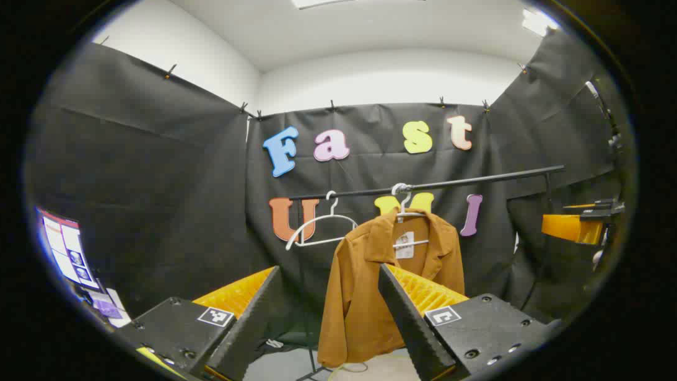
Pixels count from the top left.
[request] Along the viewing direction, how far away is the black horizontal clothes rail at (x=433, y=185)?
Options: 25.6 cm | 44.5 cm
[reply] 44.5 cm
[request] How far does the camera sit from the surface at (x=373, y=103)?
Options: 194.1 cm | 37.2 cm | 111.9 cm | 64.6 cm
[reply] 111.9 cm
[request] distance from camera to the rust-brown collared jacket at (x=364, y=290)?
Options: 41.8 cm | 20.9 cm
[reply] 41.8 cm
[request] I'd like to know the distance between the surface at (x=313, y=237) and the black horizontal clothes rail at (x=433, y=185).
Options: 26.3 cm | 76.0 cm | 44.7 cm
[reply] 76.0 cm
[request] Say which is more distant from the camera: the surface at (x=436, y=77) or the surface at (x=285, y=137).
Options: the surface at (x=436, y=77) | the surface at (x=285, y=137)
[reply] the surface at (x=436, y=77)
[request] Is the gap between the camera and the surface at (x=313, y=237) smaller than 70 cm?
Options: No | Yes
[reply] No
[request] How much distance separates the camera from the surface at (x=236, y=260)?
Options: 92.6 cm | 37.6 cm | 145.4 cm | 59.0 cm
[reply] 92.6 cm
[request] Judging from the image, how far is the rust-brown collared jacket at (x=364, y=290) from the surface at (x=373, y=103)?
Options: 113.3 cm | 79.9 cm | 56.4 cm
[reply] 113.3 cm
